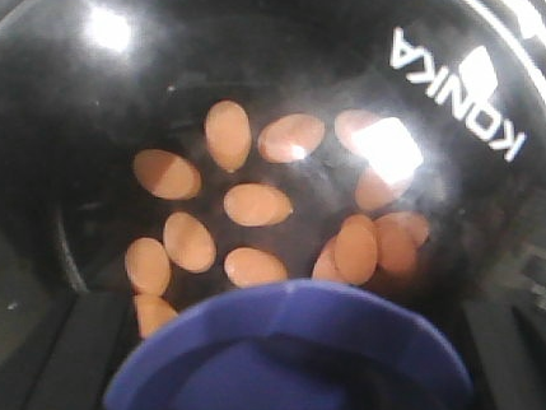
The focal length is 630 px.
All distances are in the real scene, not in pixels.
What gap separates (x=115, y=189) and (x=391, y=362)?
0.527 feet

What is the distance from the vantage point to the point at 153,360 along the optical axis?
92mm

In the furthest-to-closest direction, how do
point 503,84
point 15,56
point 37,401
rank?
point 503,84
point 15,56
point 37,401

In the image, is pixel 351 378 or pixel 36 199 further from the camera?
pixel 36 199

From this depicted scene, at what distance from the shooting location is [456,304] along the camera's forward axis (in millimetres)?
231

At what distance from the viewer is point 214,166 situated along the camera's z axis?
0.765ft

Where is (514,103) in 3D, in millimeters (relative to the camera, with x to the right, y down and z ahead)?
(76, -32, 195)

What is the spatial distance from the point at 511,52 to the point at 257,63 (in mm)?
84

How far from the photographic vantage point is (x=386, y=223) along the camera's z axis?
0.783ft

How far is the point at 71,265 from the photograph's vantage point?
0.760 feet

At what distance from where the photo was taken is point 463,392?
9.5cm

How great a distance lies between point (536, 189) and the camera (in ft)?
0.665

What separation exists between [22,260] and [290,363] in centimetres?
13.7

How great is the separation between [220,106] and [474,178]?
9.3 centimetres

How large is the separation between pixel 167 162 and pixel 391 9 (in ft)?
0.313

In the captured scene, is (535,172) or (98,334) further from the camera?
(535,172)

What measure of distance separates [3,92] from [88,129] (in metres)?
0.047

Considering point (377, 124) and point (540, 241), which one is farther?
point (377, 124)

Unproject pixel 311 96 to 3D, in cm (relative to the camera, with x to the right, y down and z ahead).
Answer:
(1.4, -4.0, 22.9)

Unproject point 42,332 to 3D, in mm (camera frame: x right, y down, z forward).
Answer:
(-35, 19, 97)

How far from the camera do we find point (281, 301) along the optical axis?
0.091 meters

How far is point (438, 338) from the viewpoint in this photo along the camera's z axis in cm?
9.3

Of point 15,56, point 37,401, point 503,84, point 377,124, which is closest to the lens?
point 37,401
